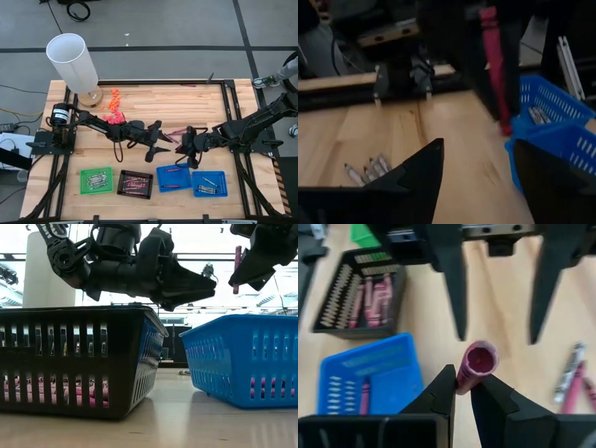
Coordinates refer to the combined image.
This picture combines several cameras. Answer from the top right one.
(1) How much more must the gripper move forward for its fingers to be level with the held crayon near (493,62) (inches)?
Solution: 0.9
